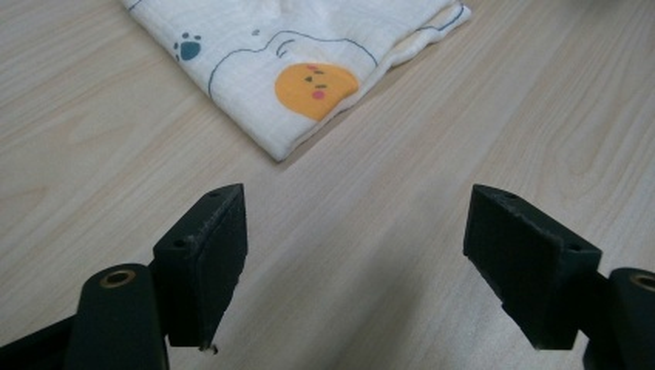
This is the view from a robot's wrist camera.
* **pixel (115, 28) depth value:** 178 mm
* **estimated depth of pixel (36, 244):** 126 mm
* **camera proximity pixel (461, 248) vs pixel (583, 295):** Pixel (583, 295)
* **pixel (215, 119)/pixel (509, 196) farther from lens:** Pixel (215, 119)
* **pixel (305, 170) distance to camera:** 143 mm
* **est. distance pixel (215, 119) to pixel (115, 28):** 86 mm
